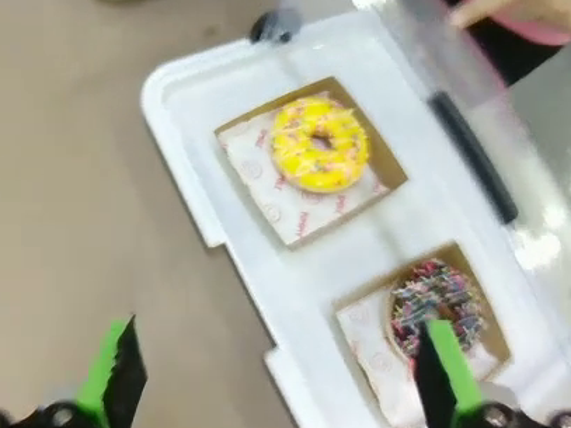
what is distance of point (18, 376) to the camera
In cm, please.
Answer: Looks like 36.8 centimetres.
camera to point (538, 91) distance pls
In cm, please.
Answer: I'd say 189.8 centimetres.
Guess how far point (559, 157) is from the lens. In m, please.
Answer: 1.821 metres.
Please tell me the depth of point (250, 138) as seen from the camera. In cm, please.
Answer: I'd estimate 47.7 centimetres.
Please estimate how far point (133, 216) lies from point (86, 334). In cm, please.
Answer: Around 11.2 centimetres, point to point.
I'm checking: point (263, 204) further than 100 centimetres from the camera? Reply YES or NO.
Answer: NO
